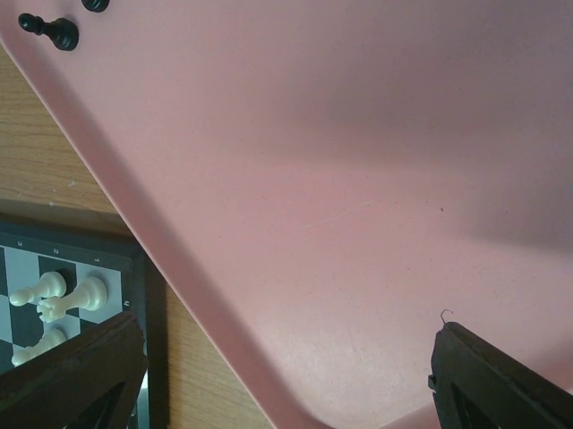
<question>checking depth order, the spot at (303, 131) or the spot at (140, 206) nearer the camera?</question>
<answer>spot at (303, 131)</answer>
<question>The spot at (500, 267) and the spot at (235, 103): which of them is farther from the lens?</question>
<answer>spot at (235, 103)</answer>
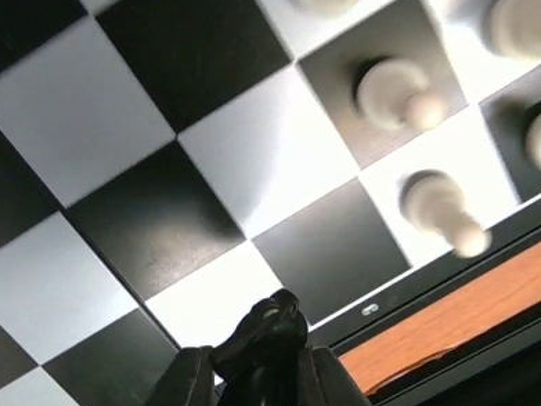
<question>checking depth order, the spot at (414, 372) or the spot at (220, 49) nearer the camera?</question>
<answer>spot at (220, 49)</answer>
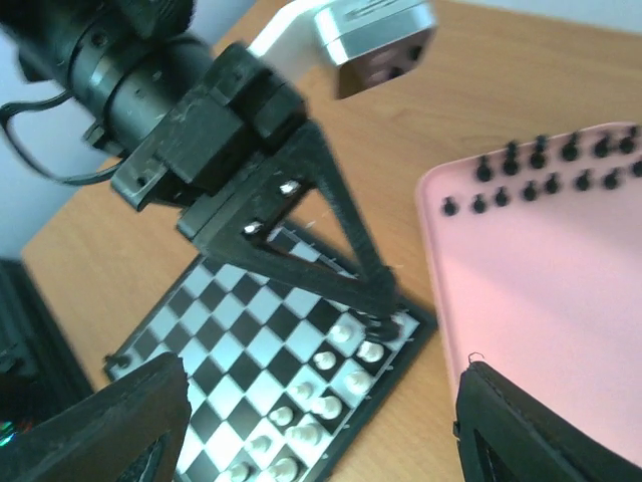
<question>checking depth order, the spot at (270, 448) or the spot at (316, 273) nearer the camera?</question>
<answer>spot at (316, 273)</answer>
